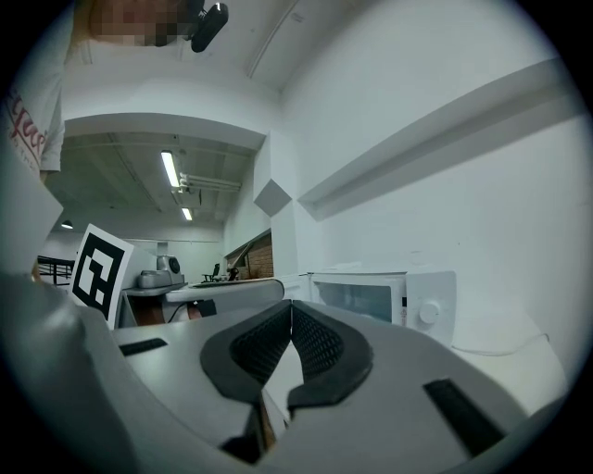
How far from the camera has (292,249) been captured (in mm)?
932

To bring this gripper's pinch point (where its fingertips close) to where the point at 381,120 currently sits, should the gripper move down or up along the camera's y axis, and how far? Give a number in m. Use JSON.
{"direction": "up", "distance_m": 0.522}

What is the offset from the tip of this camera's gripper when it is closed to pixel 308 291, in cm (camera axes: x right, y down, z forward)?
(5.3, 16.1, 38.3)

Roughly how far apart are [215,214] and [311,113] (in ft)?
17.501

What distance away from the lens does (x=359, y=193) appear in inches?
28.27

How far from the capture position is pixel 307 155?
0.873 m

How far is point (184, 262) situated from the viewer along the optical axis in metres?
4.716

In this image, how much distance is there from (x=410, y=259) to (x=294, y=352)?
22.62 inches

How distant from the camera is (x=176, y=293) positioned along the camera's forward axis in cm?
7.6

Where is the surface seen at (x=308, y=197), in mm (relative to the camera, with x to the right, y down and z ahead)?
(85, -242, 940)

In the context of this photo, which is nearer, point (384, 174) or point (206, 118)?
point (384, 174)

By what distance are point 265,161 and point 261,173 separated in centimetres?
10.4

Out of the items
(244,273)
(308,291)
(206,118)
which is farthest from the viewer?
(244,273)

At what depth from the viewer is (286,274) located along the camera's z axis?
0.985 m

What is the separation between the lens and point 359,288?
61.3 cm

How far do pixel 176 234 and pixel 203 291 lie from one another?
668.4 centimetres

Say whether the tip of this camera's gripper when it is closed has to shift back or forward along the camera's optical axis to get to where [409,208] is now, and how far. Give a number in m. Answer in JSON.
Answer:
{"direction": "forward", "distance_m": 0.397}

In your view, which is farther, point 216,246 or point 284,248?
point 216,246

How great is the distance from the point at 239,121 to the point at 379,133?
3.636ft

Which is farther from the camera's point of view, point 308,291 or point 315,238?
point 315,238

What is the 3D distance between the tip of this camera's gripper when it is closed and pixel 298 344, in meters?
0.037

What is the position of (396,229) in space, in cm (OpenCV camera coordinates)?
(45.3, -1.7, 55.3)

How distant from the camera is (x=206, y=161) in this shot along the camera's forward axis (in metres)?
2.527

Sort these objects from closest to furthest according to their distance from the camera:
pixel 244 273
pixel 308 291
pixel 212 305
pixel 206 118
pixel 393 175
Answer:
pixel 212 305, pixel 308 291, pixel 393 175, pixel 206 118, pixel 244 273

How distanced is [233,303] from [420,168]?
2.477 feet

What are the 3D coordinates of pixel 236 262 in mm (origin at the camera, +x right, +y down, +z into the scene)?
(-538, 271, 1210)

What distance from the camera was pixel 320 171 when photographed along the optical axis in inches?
29.99
